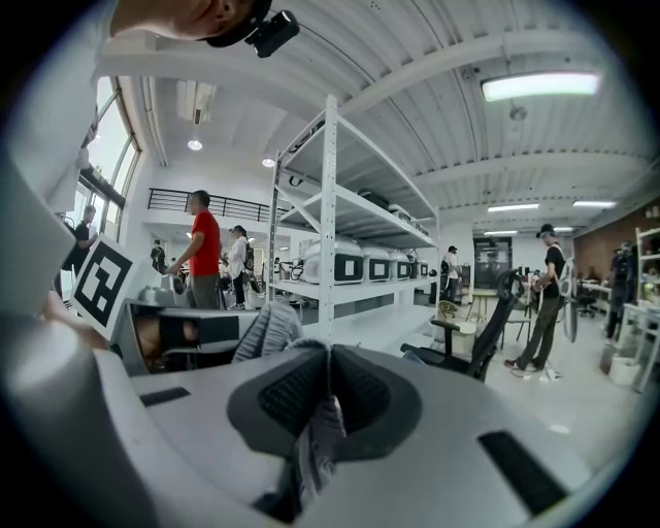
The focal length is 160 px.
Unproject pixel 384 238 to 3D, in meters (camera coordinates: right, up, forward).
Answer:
(0.529, 0.279, 1.530)

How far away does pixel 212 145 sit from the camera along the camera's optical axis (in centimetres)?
371.5

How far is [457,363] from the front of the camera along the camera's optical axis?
840 millimetres

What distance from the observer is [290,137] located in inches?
147.42

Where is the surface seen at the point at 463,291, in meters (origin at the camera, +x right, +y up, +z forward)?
(4.111, -0.791, 4.000)

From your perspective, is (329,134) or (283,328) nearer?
(283,328)

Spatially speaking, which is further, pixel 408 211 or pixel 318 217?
pixel 408 211

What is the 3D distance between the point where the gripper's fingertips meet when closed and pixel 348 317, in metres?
1.447

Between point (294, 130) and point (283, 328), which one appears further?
point (294, 130)

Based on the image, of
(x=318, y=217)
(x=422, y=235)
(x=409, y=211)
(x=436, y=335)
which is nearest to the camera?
(x=318, y=217)

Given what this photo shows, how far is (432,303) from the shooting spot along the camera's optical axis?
3.443m

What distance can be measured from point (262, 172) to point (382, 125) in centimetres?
552.0

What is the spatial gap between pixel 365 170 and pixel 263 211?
5698 mm

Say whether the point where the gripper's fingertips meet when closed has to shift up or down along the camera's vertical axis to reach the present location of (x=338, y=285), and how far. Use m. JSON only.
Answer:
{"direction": "down", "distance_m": 0.048}

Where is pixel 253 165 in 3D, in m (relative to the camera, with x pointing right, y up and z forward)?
(-3.096, 3.941, 5.088)

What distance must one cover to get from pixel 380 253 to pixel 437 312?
1522 mm

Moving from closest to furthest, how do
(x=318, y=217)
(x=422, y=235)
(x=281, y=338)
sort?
(x=281, y=338) → (x=318, y=217) → (x=422, y=235)

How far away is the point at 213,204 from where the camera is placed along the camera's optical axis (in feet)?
15.652

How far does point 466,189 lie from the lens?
2.592 m

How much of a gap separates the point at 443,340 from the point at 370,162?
2524 millimetres

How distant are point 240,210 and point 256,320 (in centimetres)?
657.5

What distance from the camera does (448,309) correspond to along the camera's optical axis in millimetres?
3215

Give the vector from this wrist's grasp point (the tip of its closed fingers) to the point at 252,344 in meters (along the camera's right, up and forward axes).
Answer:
(-0.061, -0.013, 0.008)

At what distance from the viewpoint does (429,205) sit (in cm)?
156.4

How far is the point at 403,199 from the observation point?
147.4 cm

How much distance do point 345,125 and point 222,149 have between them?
245.81 inches

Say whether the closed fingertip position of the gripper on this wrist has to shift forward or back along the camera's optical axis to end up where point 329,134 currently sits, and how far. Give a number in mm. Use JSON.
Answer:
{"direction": "forward", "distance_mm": 447}
